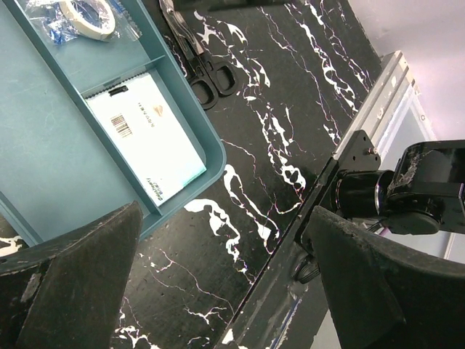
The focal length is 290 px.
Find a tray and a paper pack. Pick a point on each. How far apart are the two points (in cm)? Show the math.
Tray: pixel (51, 167), depth ≈ 19.9 cm
Paper pack: pixel (149, 134), depth ≈ 23.4 cm
Offset in the image plane ≈ 6.6 cm
Depth offset = 23.4 - 19.9 = 3.5 cm
Straight-line distance = sqrt(offset in the image plane^2 + depth offset^2) = sqrt(6.6^2 + 3.5^2) = 7.5 cm
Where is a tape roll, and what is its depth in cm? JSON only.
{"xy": [88, 14], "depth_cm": 20.2}
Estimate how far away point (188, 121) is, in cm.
24.8
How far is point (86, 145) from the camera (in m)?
0.21
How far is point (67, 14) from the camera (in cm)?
19.4
